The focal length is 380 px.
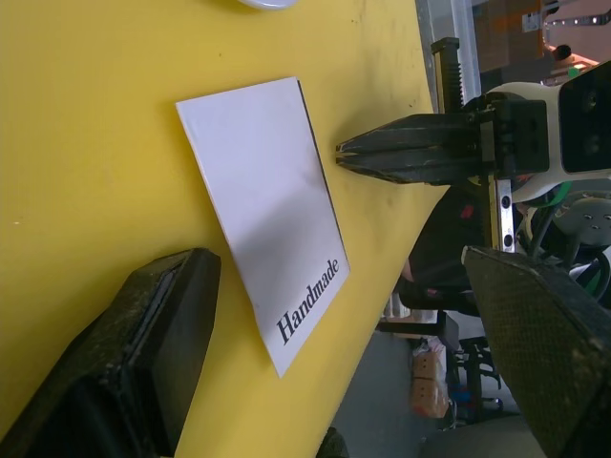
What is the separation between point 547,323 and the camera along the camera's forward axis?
66 mm

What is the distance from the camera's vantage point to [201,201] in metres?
0.09

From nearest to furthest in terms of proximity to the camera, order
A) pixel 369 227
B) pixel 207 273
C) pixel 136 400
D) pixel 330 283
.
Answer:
pixel 136 400 → pixel 207 273 → pixel 330 283 → pixel 369 227

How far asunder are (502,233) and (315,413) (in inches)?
4.73

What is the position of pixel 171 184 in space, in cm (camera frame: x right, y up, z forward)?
(-3.1, 1.1, 8.6)

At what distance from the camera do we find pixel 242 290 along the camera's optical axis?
0.10 m

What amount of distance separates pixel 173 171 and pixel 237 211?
1.9 centimetres

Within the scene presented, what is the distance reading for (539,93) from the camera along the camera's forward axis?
174mm

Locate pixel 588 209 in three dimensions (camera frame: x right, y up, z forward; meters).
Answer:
(0.198, 0.016, 0.261)

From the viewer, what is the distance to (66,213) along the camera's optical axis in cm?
6.8

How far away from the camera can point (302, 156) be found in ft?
0.43

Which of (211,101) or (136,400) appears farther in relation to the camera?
(211,101)

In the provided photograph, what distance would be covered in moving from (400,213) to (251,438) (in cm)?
17.6

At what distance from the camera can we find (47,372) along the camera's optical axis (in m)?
0.06

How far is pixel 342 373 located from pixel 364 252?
5.8 centimetres

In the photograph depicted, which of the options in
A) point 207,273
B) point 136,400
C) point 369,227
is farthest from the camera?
point 369,227

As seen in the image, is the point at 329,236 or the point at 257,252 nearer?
the point at 257,252

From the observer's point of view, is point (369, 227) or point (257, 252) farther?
point (369, 227)

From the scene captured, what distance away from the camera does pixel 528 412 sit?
0.07 meters

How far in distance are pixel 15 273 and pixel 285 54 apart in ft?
0.34

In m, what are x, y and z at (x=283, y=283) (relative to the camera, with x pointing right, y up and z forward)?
(-0.007, -0.016, 0.113)

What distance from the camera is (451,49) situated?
7.67 inches

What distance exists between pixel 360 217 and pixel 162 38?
4.68 inches
